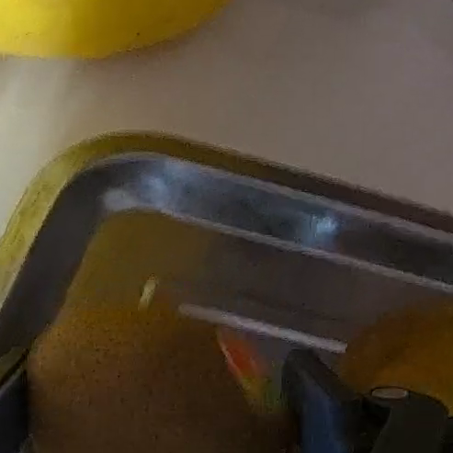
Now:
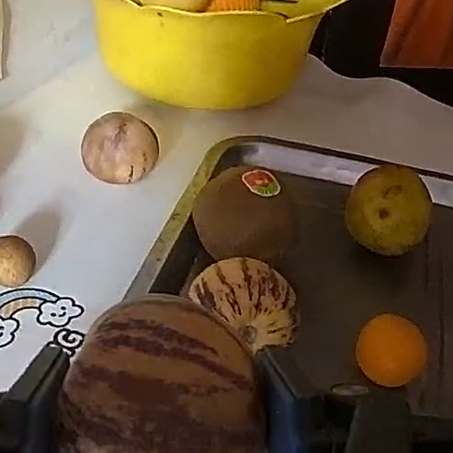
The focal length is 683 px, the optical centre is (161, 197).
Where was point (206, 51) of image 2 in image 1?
out of view
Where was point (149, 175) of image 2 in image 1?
out of view
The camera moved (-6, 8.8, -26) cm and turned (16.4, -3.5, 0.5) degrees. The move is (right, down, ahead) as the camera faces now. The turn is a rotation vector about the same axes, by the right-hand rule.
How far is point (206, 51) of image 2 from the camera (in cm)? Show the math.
Match in image 1: out of view, so can't triangulate
Estimated depth ≈ 47.1 cm
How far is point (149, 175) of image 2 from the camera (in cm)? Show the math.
Match in image 1: out of view, so can't triangulate
Estimated depth ≈ 45.3 cm
